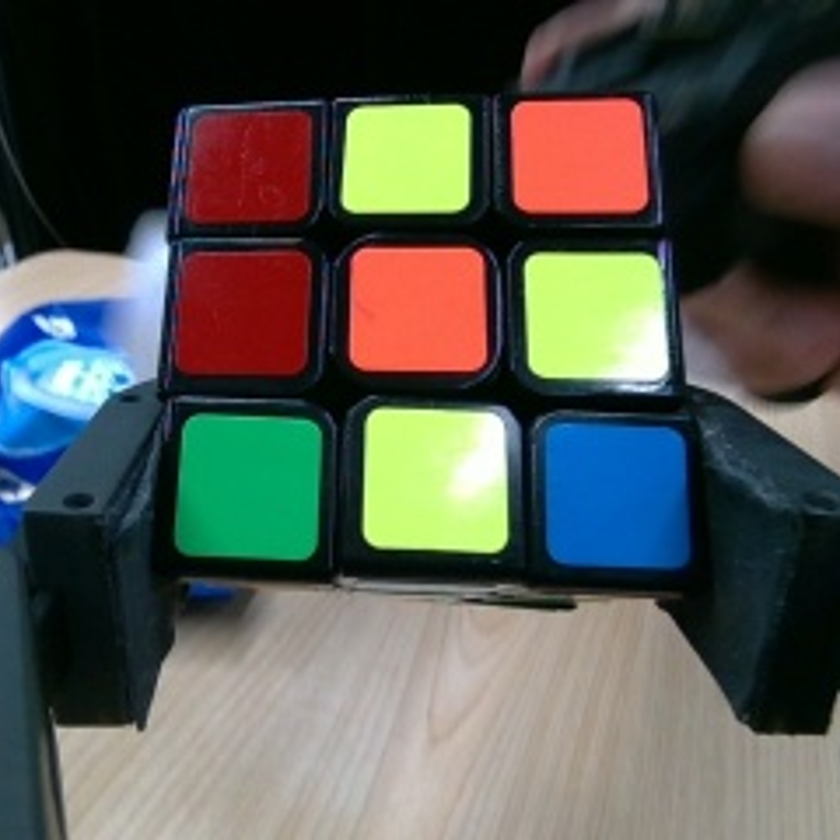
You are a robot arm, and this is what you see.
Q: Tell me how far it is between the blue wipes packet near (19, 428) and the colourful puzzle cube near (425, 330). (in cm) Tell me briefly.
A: Around 23.8 cm.
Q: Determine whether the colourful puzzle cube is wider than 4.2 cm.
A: Yep.
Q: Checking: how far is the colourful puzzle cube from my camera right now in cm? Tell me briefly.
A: Close to 8.8 cm.
